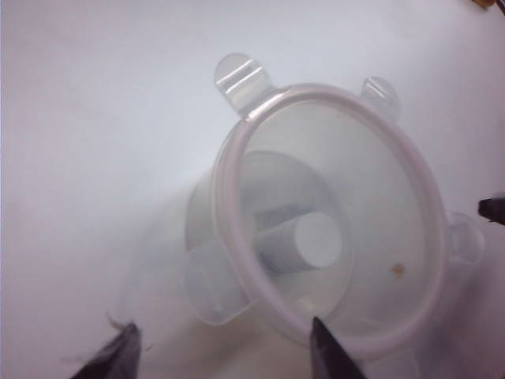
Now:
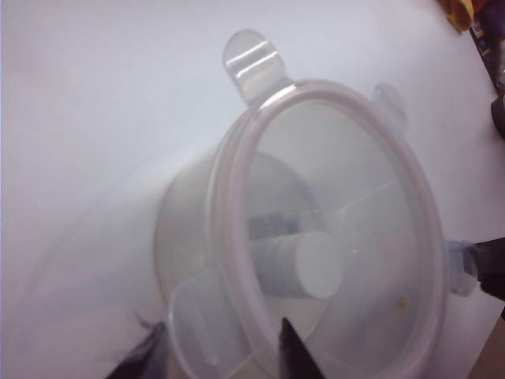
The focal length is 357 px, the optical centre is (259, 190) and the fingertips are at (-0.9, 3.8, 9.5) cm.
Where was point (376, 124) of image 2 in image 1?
[367, 114]
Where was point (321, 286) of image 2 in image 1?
[322, 257]
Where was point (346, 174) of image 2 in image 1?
[351, 162]
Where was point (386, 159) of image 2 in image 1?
[383, 145]
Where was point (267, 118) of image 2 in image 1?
[254, 123]
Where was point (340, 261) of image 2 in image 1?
[338, 236]
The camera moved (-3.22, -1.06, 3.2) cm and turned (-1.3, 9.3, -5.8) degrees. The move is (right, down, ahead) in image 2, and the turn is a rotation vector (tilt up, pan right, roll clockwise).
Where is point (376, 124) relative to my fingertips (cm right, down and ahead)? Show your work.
In image 1: (367, 114)
Lens distortion: small
Corrected for the turn = (367, 114) rotated by (1.3, -9.3, 5.8) degrees = (314, 117)
Parallax in x = 314 - 376 = -62 px
Pixels from centre = 314 - 259 = 55 px
Depth = (focal length * move right - pixels from centre * move ahead) / parallax = (357 * (-3.22) - 55 * 3.2) / (-62) = (-1149.54 - 176) / (-62) = -1325.54 / (-62) = 21.4 cm
Right of the camera = (x - centre x) * depth / focal length = (376 - 259) * 21.4 / 357 = 7.0 cm
Down from the camera = (y - centre y) * depth / focal length = (124 - 190) * 21.4 / 357 = -4.0 cm
Offset = (right, down, depth) - fingertips = (7.0, -4.0, 21.4) - (-0.9, 3.8, 9.5) = (7.9, -7.8, 11.9) cm
If I closed now, would that point be between the fingertips? no
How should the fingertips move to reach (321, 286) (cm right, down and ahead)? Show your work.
In image 1: (322, 257)
Lens distortion: small
Corrected for the turn = (322, 257) rotated by (1.3, -9.3, 5.8) degrees = (257, 251)
Parallax in x = 257 - 321 = -64 px
Pixels from centre = 257 - 259 = -2 px
Depth = (focal length * move right - pixels from centre * move ahead) / parallax = (357 * (-3.22) - (-2) * 3.2) / (-64) = (-1149.54 - (-6.4)) / (-64) = -1143.14 / (-64) = 17.9 cm
Right of the camera = (x - centre x) * depth / focal length = (321 - 259) * 17.9 / 357 = 3.1 cm
Down from the camera = (y - centre y) * depth / focal length = (286 - 190) * 17.9 / 357 = 4.8 cm
Offset = (right, down, depth) - fingertips = (3.1, 4.8, 17.9) - (-0.9, 3.8, 9.5) = (4.0, 1.0, 8.4) cm
If I closed now, would that point be between the fingertips? no
